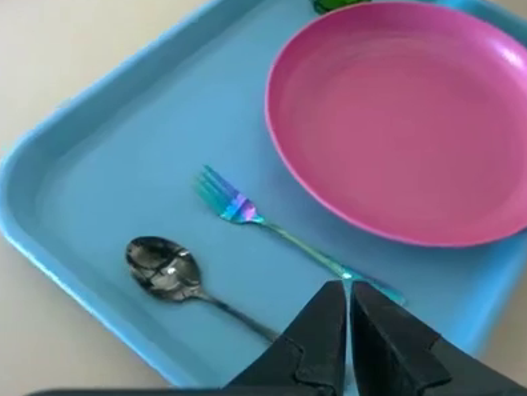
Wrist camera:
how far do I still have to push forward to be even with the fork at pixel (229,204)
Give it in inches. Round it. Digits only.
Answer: 8
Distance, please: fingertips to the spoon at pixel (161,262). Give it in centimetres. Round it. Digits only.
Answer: 22
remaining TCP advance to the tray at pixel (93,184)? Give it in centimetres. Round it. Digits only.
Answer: 22
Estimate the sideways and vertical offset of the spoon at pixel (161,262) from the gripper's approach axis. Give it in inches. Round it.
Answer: left by 4, down by 3
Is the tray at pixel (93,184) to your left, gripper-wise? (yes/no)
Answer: Yes.
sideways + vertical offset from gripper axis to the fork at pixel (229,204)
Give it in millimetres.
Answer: left by 71, down by 43
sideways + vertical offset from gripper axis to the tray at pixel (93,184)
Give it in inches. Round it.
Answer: left by 7, down by 1
